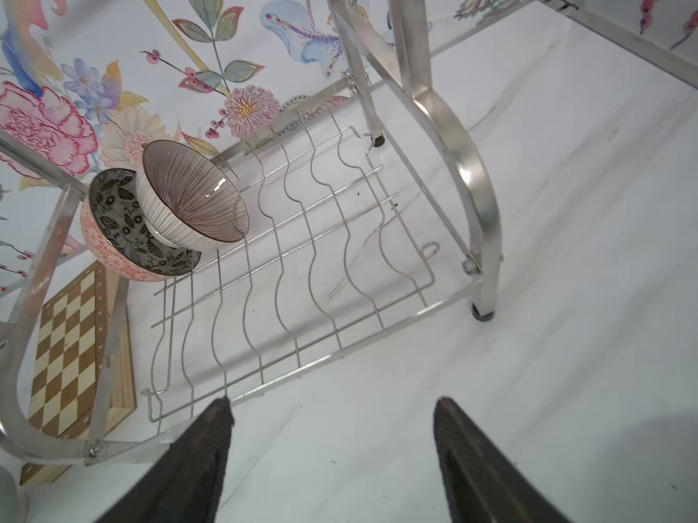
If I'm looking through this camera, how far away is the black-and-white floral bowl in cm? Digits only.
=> 30
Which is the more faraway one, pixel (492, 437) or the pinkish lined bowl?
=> pinkish lined bowl
